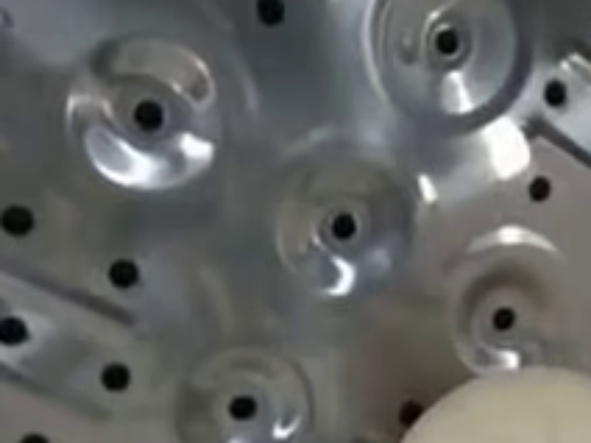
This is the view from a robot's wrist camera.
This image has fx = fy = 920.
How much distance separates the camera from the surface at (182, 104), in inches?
10 in
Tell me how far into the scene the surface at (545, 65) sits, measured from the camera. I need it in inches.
10 in
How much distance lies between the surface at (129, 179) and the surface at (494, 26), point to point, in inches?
4 in
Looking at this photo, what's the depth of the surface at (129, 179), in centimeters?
25 cm
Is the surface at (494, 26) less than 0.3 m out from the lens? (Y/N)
Y
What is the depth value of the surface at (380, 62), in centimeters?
24 cm
